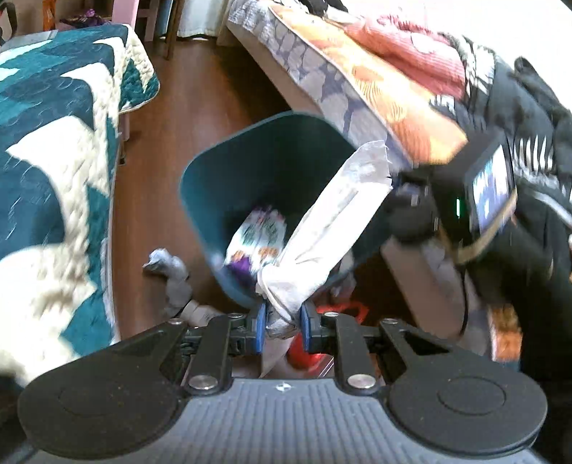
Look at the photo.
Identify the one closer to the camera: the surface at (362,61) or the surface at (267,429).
The surface at (267,429).
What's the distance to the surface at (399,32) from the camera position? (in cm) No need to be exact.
59 centimeters.
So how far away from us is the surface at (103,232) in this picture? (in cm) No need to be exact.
25 centimeters.
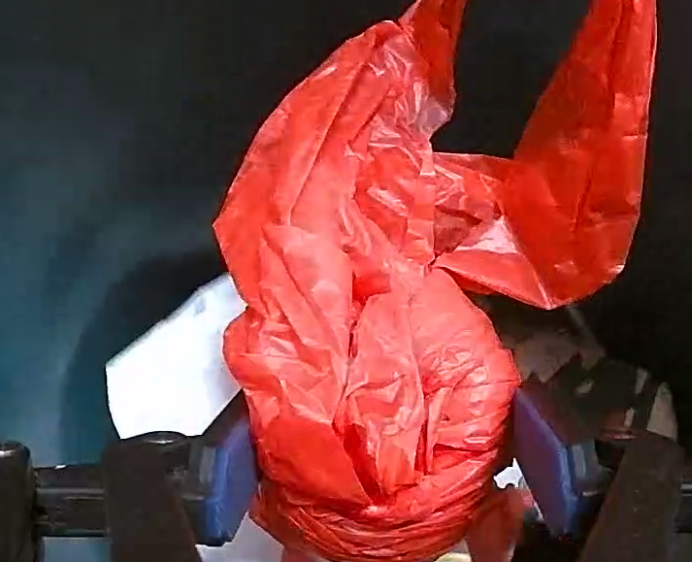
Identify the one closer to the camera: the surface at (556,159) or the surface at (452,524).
The surface at (452,524).
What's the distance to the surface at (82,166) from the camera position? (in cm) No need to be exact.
19 centimeters.
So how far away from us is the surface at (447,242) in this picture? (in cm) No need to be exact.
17 centimeters.
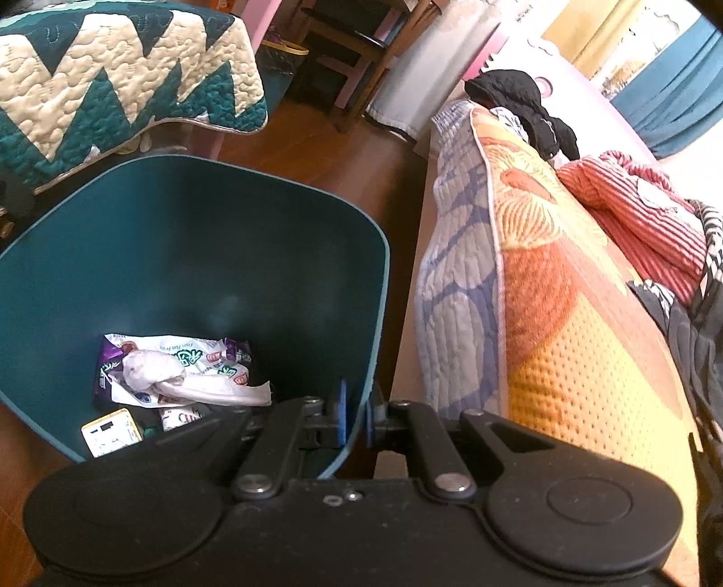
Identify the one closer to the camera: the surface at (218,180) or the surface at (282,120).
The surface at (218,180).
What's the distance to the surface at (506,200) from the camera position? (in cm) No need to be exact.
30 centimeters.
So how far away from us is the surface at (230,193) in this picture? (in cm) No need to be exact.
22 centimeters.
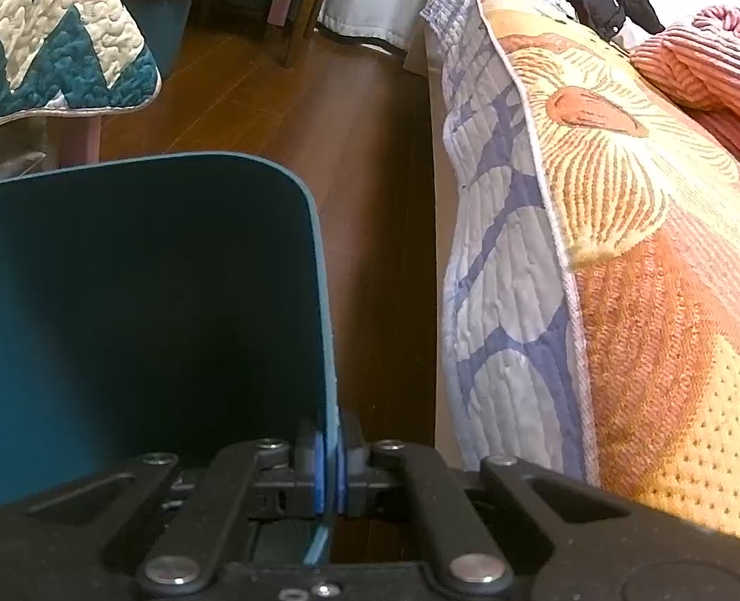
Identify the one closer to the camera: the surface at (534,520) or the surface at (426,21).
The surface at (534,520).
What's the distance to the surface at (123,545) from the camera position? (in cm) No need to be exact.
6 centimeters.
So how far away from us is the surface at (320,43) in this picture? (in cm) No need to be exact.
146 centimeters.
